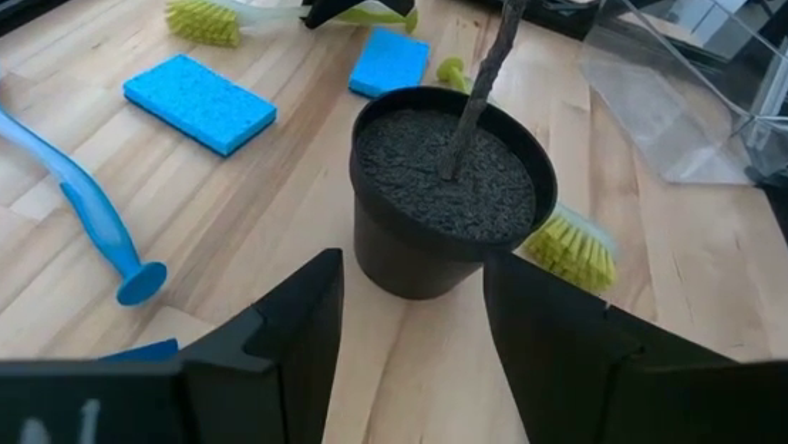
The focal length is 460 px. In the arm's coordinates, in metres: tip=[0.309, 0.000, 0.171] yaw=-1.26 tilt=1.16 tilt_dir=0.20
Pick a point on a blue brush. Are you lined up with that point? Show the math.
Blue brush: pixel (44, 158)
Going straight down, the gripper lands: below the picture
Offset right in the picture ≈ -0.192 m
Offset up in the picture ≈ 0.157 m
Picture right, in the arm's axes = (cos(yaw), sin(yaw)) = (cos(-1.26), sin(-1.26)) = (0.306, -0.952)
Picture up, in the arm's axes = (-sin(yaw), cos(yaw)) = (0.952, 0.306)
Move = offset right × picture right + offset up × picture up = -0.192 × (0.306, -0.952) + 0.157 × (0.952, 0.306) = (0.091, 0.231) m
Target = tip + move = (0.309, 0.000) + (0.091, 0.231) = (0.400, 0.231) m
Distance to move = √(0.091² + 0.231²) = 0.248 m
Lined up (within 0.02 m)? 0.248 ≥ 0.02, so no
